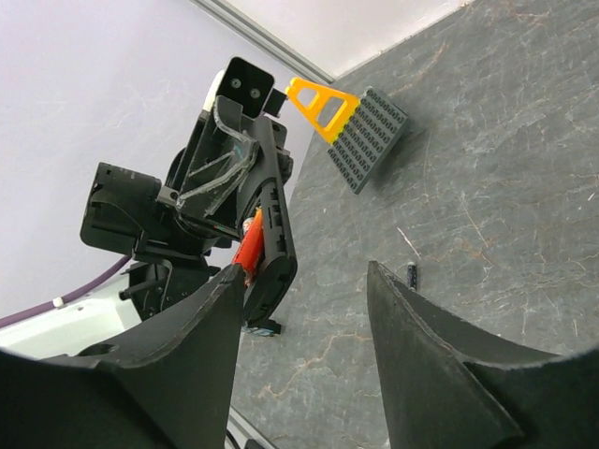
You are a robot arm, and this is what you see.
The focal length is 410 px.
Question: Checking: how far is the point at x=123, y=26 from my camera right now? Reply in plain English.
Answer: The distance from the camera to the point at x=123, y=26 comes out to 0.749m.

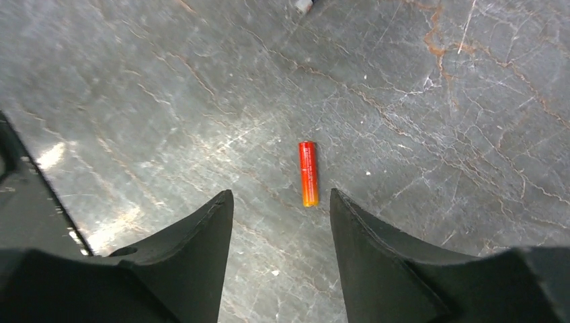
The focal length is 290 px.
Question: Checking: how far is the point at x=173, y=169 from my camera right now? Reply in plain English.
Answer: The distance from the camera to the point at x=173, y=169 comes out to 0.219m.

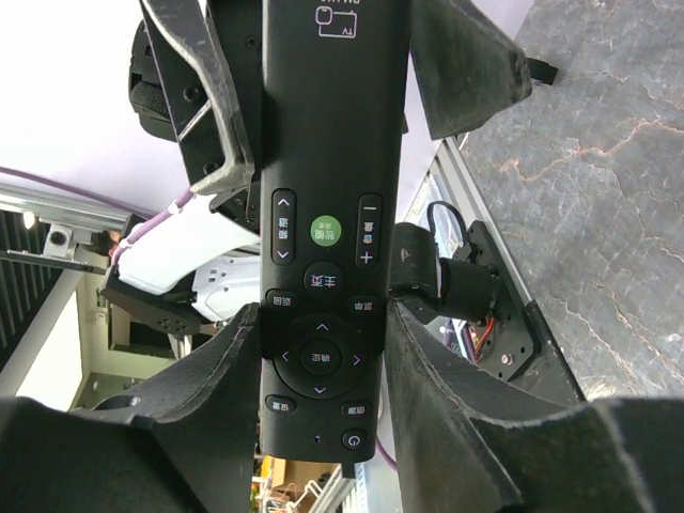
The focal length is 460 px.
Question: Checking: how far is the point at x=168, y=250 from my camera right now? Reply in plain English.
Answer: The distance from the camera to the point at x=168, y=250 comes out to 0.418m.

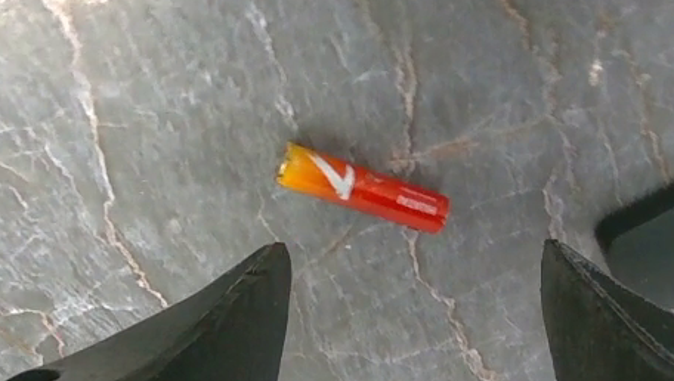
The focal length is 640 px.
Question: Checking: how far is the point at x=250, y=183 from my camera right now? Reply in plain English.
Answer: The distance from the camera to the point at x=250, y=183 comes out to 0.160m.

